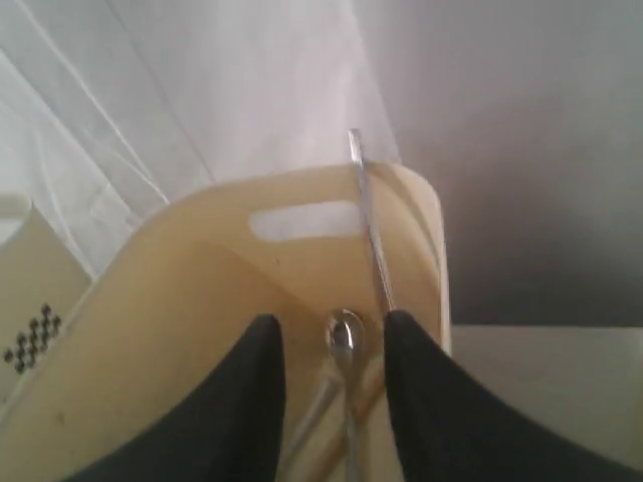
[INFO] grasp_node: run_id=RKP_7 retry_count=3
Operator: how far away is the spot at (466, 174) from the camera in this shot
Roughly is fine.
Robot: Around 33 centimeters.
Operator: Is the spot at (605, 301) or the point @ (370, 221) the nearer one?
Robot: It's the point @ (370, 221).
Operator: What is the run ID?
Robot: The run ID is RKP_7.
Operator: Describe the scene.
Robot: Two dark gripper fingers reach down over a cream container with a slot cut in its raised end. Slim metal utensils and a brownish stick-like item are inside or leaning on it. Behind it is a pale, wrinkled sheet-like surface beside a plain grey area.
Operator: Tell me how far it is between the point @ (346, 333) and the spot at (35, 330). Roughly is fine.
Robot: It's about 21 centimeters.
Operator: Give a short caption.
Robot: Gripper over a cream utensil holder
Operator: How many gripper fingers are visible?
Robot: Two
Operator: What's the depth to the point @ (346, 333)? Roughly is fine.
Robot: It's 36 centimeters away.
